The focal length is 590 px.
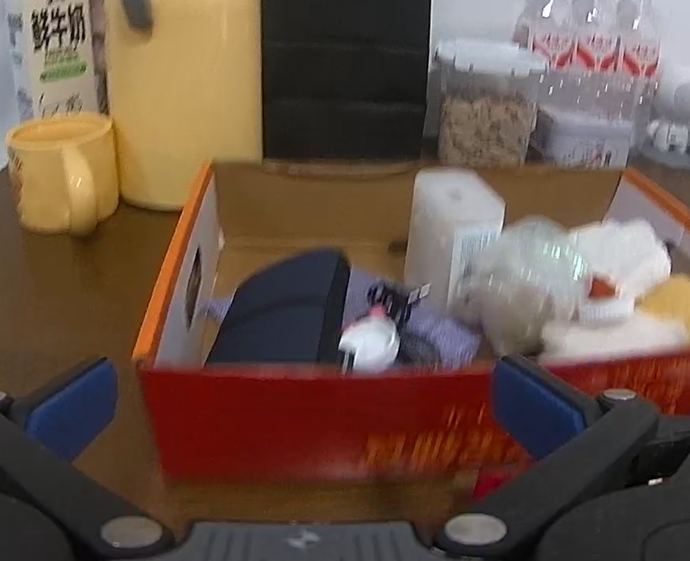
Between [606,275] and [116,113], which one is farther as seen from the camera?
[116,113]

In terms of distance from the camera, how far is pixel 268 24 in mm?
568

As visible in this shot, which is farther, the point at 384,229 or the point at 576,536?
the point at 384,229

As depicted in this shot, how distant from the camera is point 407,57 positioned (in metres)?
0.578

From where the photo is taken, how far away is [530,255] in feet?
0.955

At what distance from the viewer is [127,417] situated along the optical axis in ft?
0.935

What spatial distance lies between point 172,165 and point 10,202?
176mm

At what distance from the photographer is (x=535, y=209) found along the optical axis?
448mm

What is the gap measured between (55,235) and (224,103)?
0.603ft

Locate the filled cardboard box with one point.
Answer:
[468,430]

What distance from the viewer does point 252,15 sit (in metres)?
0.472

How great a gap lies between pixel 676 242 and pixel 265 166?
0.300 m

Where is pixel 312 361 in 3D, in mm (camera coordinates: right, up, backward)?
(-14, -36, -258)

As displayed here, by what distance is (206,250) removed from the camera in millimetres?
371

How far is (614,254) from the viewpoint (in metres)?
0.319

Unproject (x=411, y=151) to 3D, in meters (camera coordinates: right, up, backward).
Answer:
(0.073, 0.138, -0.625)

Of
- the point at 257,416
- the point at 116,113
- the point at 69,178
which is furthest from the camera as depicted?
the point at 116,113

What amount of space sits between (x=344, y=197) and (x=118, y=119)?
216mm
